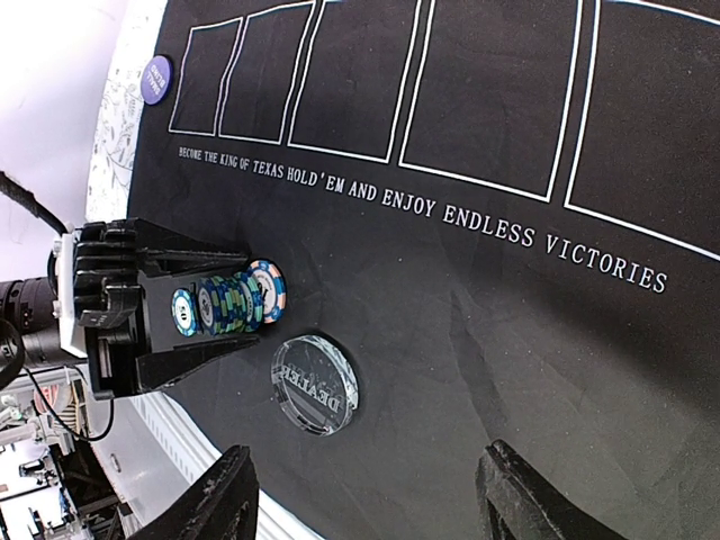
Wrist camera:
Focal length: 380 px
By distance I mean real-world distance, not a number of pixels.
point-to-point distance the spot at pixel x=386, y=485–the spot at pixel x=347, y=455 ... 0.03 m
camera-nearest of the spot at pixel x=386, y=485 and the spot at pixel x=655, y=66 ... The spot at pixel x=655, y=66
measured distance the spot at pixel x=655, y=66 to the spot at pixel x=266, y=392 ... 0.28 m
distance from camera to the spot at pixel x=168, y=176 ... 0.30 m
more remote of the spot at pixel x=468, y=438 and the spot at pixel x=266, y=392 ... The spot at pixel x=266, y=392
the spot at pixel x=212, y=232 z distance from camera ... 0.27 m
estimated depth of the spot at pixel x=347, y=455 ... 0.21 m
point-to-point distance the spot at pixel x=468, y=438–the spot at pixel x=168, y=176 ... 0.30 m
